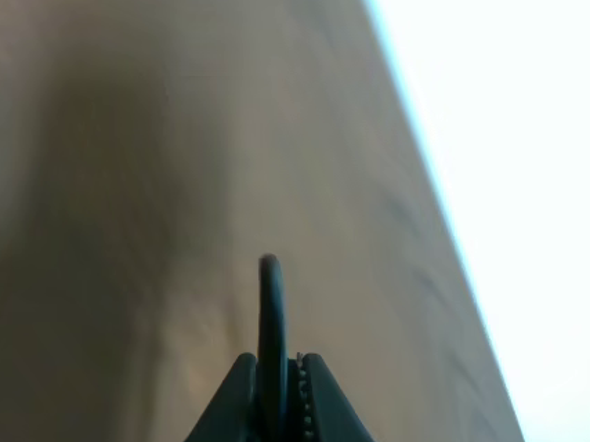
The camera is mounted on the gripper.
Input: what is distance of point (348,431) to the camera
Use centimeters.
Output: 6.3 centimeters
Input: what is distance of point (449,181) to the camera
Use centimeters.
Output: 49.4 centimeters
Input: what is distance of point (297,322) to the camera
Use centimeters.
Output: 33.0 centimeters
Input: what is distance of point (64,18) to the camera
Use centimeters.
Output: 22.0 centimeters
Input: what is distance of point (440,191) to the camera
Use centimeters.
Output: 50.7 centimeters
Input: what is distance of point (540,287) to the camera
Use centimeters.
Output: 50.7 centimeters
